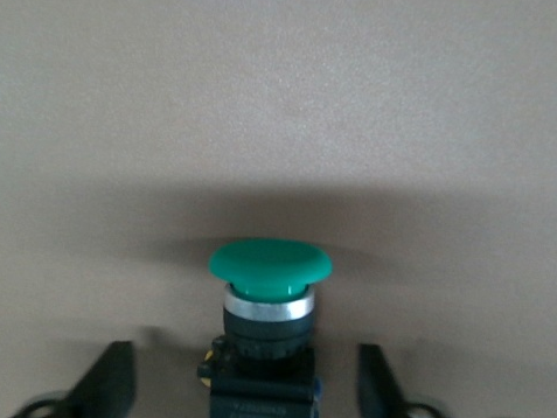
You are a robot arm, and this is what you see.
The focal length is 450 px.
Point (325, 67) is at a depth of 154 mm.
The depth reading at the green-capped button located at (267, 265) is 139 mm.
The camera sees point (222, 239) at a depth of 164 mm.
